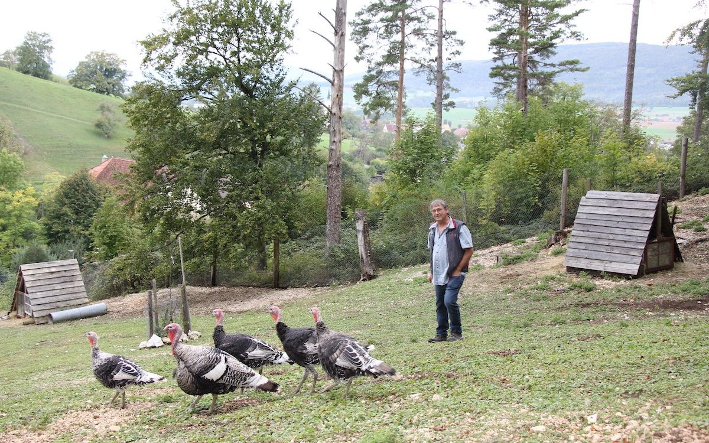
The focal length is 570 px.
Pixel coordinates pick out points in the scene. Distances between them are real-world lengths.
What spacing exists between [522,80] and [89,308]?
26.7 metres

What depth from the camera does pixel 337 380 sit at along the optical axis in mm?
6262

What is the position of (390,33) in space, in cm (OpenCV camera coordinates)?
(211, -1091, 3312)

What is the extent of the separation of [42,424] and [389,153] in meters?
23.3

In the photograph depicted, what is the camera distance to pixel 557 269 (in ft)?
46.6

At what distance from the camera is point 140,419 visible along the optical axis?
6309mm

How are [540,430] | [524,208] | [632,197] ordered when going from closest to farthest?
[540,430] → [632,197] → [524,208]

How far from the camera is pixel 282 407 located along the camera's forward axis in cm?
613

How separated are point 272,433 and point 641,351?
4.46m

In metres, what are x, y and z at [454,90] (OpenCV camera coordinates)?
(6.46, -8.53, 36.97)

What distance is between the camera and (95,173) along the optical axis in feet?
180

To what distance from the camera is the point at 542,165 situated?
69.5ft

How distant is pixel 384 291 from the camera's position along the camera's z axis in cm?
1575

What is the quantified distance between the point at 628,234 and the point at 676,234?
150 inches

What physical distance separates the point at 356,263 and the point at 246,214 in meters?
4.10

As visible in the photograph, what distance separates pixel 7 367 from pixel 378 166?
5454cm

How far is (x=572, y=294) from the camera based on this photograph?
12.1m

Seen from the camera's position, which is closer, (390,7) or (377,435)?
(377,435)

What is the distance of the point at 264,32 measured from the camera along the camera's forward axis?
20156mm

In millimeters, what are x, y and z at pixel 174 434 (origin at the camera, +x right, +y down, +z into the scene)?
(-1797, 2120, 5668)

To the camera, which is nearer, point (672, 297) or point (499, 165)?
point (672, 297)

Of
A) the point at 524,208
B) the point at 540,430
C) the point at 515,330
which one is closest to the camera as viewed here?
the point at 540,430

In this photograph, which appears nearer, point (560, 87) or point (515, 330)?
point (515, 330)
